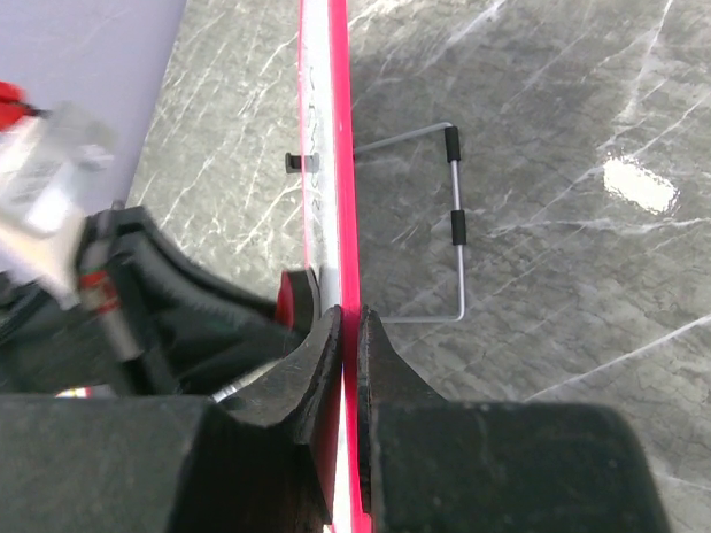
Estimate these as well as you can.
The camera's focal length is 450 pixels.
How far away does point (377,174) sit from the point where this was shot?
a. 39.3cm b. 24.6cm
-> a
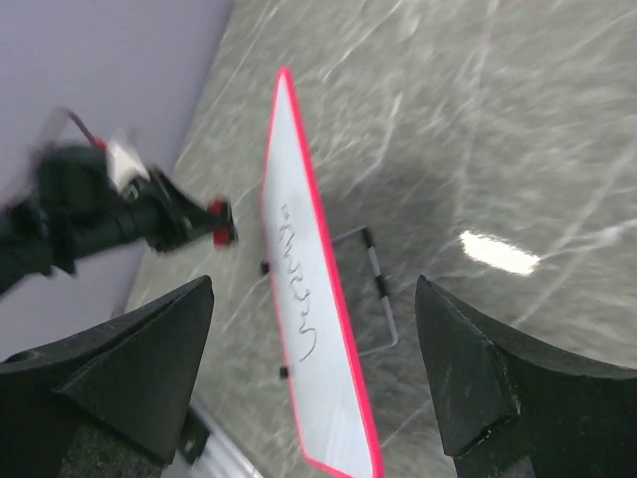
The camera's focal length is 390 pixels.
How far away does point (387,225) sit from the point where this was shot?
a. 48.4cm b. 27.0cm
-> a
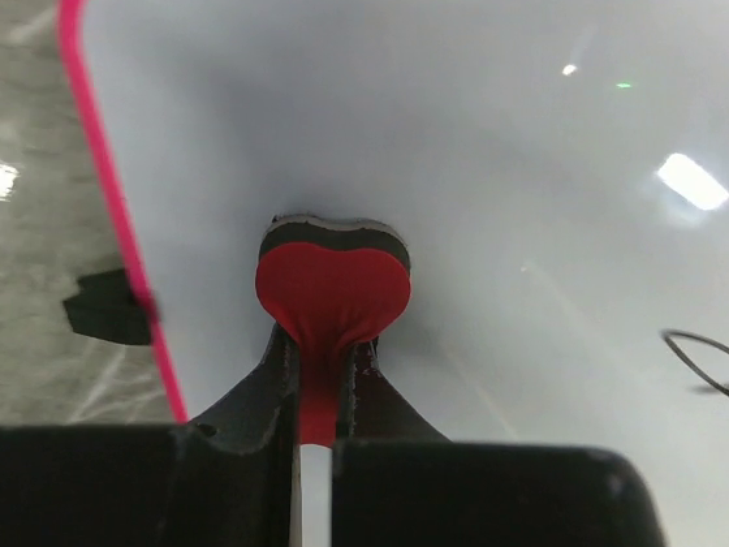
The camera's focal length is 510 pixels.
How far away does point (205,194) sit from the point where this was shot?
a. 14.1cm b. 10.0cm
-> a
